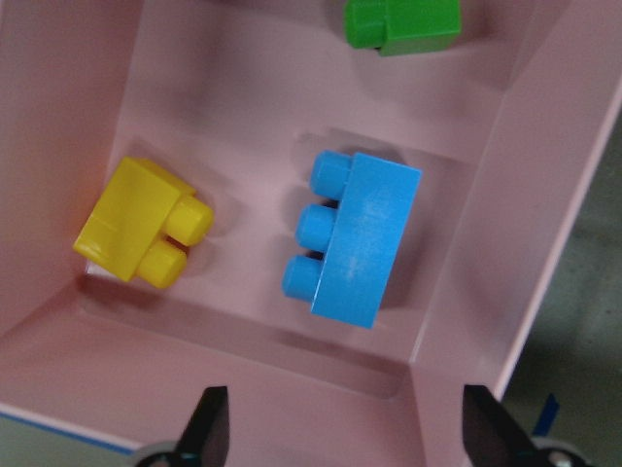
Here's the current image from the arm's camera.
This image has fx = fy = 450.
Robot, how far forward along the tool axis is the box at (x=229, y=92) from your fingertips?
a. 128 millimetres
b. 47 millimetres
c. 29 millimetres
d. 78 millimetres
a.

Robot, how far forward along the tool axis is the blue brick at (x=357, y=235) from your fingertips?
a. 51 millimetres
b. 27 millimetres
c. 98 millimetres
c.

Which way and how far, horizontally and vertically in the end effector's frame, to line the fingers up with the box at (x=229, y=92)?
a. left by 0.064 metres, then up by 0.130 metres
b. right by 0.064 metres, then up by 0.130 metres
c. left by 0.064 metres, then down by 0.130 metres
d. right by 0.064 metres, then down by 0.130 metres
a.

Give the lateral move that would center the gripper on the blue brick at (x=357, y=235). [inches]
right by 0.4 inches

